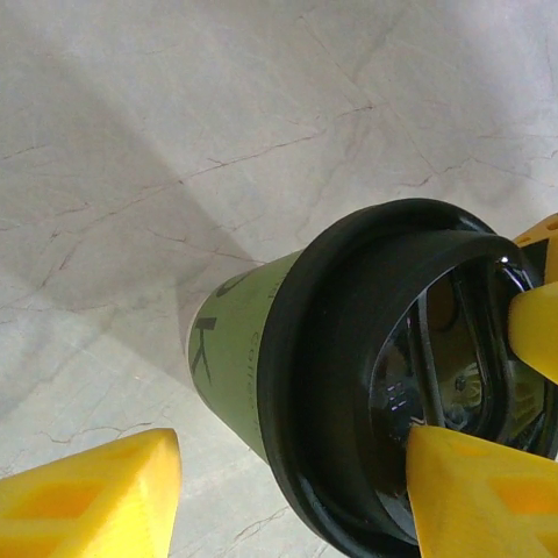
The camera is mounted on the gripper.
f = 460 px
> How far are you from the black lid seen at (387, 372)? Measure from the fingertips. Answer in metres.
0.026
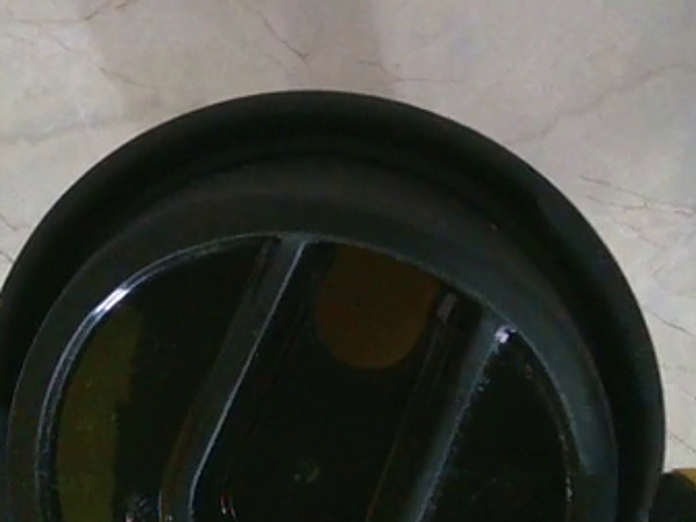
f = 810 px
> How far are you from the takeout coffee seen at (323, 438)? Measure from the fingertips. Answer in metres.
0.009
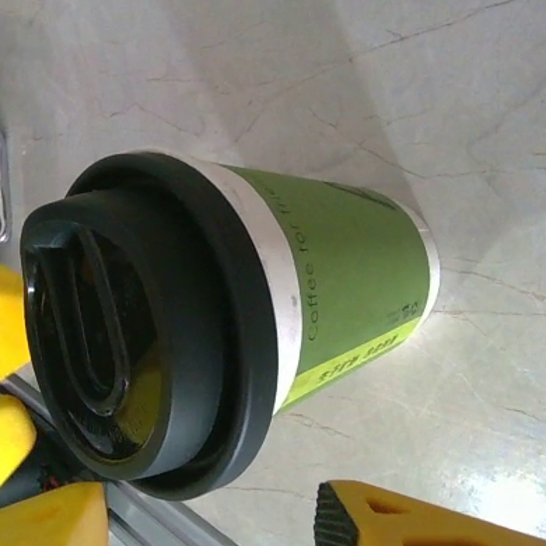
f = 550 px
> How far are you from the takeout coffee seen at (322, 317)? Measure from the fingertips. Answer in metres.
0.058
